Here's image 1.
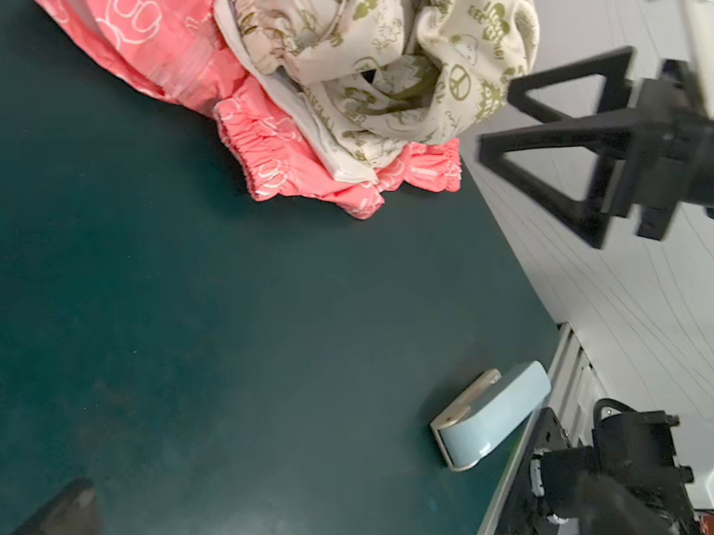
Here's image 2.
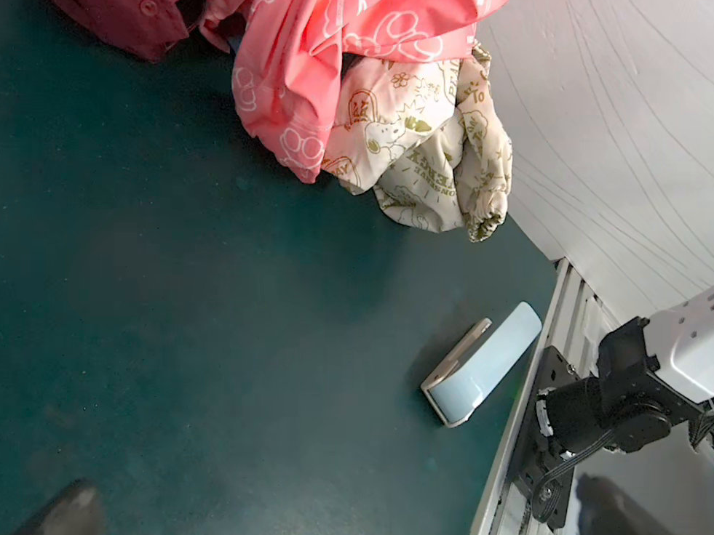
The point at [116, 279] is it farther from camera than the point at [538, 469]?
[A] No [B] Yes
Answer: [A]
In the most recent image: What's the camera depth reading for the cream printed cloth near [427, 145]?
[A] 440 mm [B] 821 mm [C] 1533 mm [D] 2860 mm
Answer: [A]
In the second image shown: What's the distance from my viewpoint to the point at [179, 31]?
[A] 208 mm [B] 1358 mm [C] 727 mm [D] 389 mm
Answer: [D]
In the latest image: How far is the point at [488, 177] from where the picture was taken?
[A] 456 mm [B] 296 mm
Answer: [A]
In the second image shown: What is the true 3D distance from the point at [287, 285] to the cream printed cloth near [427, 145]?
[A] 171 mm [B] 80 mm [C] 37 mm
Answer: [A]
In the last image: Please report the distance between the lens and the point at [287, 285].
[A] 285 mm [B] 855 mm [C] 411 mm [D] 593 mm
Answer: [C]
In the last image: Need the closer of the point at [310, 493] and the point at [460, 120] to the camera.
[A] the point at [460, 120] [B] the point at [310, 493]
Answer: [B]
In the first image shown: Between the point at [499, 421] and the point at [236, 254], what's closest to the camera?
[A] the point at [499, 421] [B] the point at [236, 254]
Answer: [B]
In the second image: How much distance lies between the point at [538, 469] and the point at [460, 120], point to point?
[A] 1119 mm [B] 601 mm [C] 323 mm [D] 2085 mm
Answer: [C]
